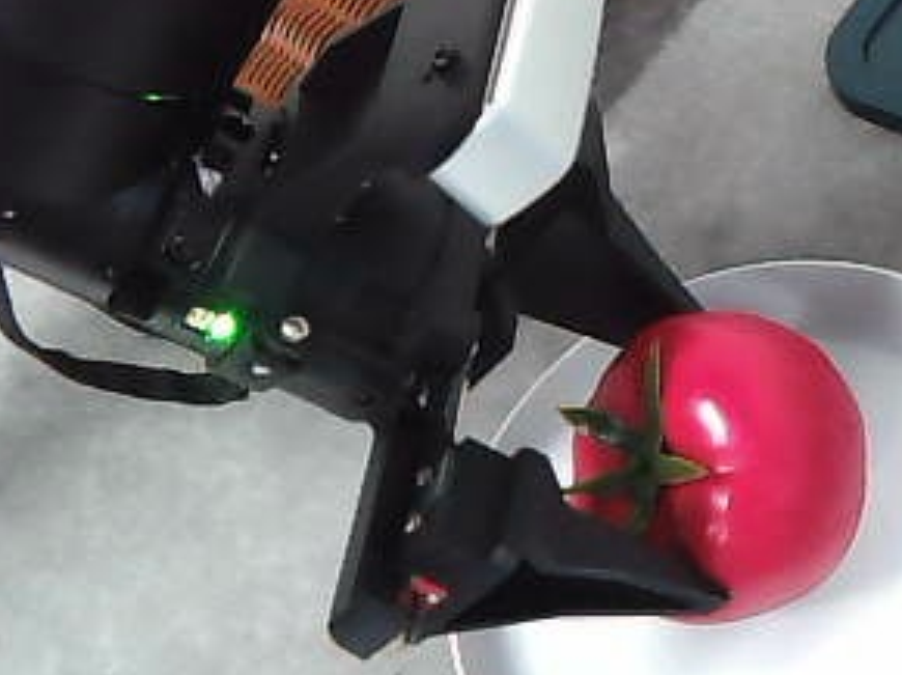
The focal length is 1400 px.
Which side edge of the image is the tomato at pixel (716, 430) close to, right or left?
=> right
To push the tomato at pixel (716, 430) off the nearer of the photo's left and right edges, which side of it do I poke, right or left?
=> left
